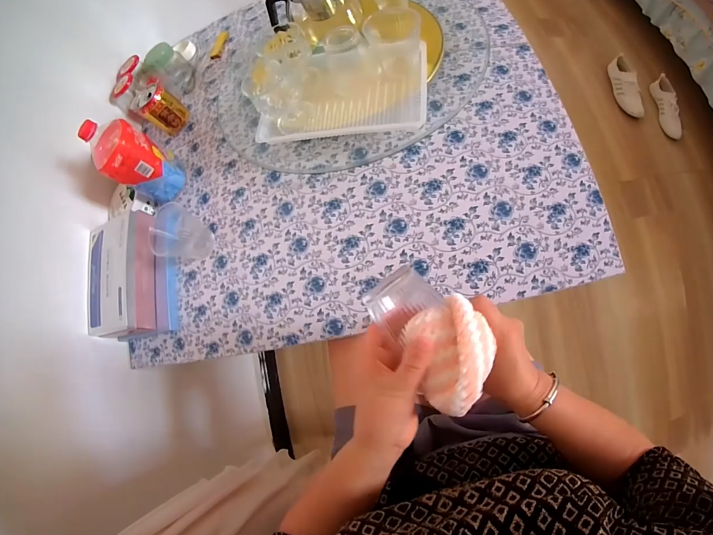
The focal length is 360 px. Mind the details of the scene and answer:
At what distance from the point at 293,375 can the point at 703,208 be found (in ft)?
5.127

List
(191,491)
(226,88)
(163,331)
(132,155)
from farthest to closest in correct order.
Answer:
(226,88) → (163,331) → (132,155) → (191,491)

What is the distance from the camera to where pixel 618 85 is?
37.27 inches

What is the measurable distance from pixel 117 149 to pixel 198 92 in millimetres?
283

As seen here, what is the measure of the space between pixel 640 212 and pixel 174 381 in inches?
55.23

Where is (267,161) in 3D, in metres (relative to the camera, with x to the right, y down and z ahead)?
(-0.141, -0.163, 0.525)

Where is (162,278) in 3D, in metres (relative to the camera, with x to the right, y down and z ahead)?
(-0.324, 0.017, 0.528)

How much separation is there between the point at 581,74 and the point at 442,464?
4.893 ft

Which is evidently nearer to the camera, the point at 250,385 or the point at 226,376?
the point at 226,376

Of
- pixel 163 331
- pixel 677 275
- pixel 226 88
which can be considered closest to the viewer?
pixel 163 331

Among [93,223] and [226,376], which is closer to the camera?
[93,223]

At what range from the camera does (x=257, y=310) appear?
0.485m

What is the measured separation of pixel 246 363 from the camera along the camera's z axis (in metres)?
0.958

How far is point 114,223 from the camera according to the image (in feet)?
1.611

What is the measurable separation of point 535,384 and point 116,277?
58.0 cm

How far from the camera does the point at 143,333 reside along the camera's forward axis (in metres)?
0.551

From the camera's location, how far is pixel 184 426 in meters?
0.673

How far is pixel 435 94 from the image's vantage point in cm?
47.2

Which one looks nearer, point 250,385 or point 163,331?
point 163,331

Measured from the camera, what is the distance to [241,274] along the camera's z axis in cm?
50.1

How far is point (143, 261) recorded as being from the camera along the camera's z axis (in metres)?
0.516

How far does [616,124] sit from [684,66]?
23.04 inches

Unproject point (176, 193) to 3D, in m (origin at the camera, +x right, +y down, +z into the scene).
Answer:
(-0.321, -0.130, 0.562)
